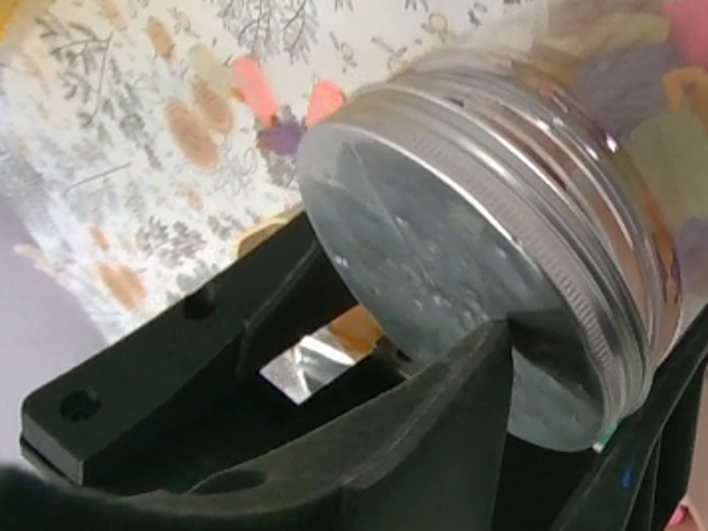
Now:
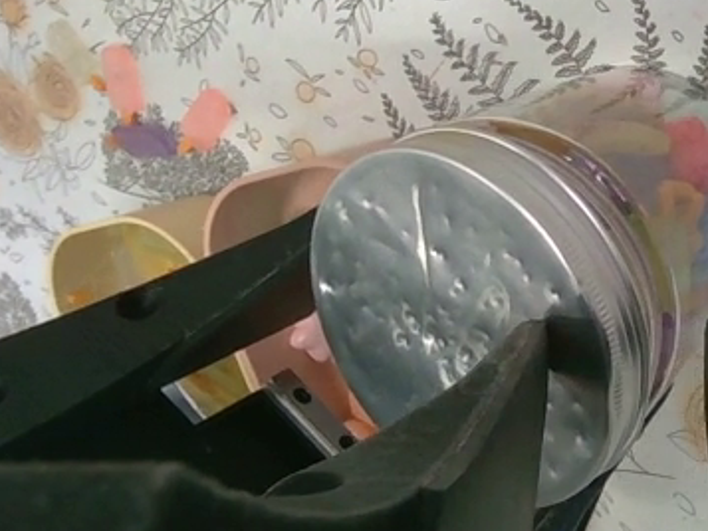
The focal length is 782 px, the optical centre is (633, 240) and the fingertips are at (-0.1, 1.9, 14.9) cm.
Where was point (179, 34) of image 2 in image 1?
[283, 35]
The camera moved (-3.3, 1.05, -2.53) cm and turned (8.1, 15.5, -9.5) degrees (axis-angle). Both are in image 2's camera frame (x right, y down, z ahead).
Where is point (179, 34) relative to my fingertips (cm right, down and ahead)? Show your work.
In image 1: (283, 35)
Lens distortion: small
Without the rotation = (283, 35) rotated by (-8.1, -15.5, 9.5) degrees = (44, 44)
Disparity in x = 44 − 179 = -135 px
Pixels from centre = 44 − 633 = -589 px
Depth = (focal length × move right − pixels from centre × move ahead) / disparity = (782 × (-3.3) − (-589) × (-2.53)) / (-135) = (-2580.6 − 1490.17) / (-135) = -4070.77 / (-135) = 30.2 cm
Right of the camera ≈ -17.8 cm
Down from the camera ≈ -8.0 cm
From the fingertips = (right, down, depth) − fingertips = (-17.8, -8.0, 30.2) − (-0.1, 1.9, 14.9) = (-17.7, -9.9, 15.3) cm
Between the fingers? no
